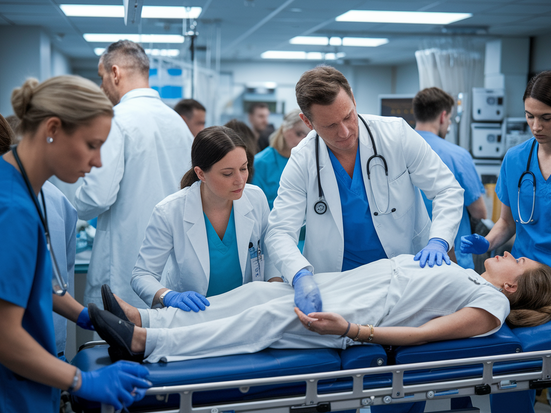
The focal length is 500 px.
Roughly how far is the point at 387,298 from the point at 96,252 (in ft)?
4.23

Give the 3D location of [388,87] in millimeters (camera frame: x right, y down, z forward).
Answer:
(2307, -2432, 10327)

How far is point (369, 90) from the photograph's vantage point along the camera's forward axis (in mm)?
10230

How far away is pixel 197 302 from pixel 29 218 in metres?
0.73

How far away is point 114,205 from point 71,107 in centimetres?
128

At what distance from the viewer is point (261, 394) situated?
1.38 metres

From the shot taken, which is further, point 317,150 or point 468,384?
point 317,150

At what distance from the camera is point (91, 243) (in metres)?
3.02

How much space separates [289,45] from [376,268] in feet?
21.2

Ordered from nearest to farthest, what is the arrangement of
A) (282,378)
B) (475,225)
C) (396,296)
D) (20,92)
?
(20,92)
(282,378)
(396,296)
(475,225)

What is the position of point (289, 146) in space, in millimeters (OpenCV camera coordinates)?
(94, -397, 3299)

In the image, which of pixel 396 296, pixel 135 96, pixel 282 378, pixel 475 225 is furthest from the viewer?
pixel 475 225

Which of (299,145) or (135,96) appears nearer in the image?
(299,145)

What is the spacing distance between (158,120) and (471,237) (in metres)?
1.46

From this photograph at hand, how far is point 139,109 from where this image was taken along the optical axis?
2.27m

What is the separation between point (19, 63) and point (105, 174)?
166 inches

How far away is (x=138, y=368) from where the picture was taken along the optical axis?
121 centimetres

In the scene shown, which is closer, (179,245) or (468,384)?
(468,384)

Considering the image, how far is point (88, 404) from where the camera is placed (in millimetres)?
1218

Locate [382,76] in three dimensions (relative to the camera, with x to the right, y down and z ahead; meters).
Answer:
(2.16, -2.65, 10.26)

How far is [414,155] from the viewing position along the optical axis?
1853mm

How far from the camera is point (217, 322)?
1.54 m

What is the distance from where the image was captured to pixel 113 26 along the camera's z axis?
572 centimetres
